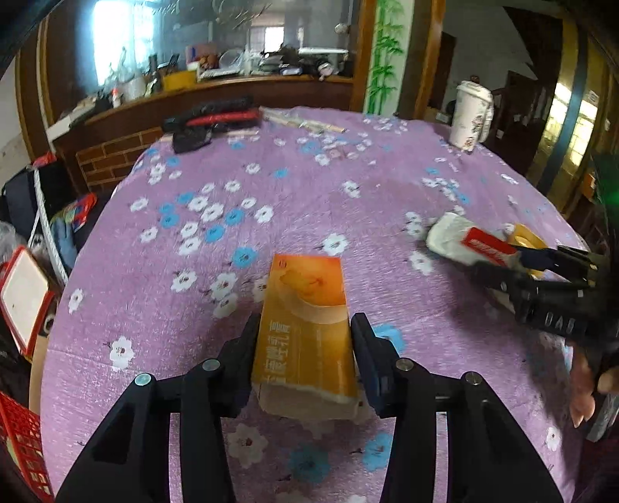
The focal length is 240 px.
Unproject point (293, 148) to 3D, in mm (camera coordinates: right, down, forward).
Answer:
(-23, -168, 341)

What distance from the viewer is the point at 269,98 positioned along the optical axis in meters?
0.582

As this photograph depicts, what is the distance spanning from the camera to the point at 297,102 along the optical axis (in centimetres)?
61.1

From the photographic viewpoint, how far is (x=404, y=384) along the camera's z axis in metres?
0.068

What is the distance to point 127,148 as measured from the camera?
1.894 feet

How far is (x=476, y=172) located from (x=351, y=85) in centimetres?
48.9

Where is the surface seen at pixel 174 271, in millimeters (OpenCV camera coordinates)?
(-110, 11, 174)

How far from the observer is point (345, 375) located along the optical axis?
0.093m

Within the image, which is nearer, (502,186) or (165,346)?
(165,346)

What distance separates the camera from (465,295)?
0.582ft

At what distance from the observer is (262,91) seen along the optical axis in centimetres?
56.0

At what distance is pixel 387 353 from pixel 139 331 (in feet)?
0.532

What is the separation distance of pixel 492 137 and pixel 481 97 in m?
2.871

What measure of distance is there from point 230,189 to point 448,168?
1.240ft

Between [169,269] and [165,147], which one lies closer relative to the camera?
[169,269]

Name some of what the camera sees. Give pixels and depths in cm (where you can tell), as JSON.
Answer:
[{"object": "purple flowered tablecloth", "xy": [309, 185], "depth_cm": 26.7}, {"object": "wooden counter", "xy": [232, 84], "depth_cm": 52.2}, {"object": "red basket", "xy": [19, 445]}, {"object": "orange carton", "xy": [305, 328], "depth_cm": 10.9}, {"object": "tall white patterned cup", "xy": [470, 116], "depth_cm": 39.3}]

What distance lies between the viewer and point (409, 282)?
185mm

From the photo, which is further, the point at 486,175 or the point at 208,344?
the point at 486,175
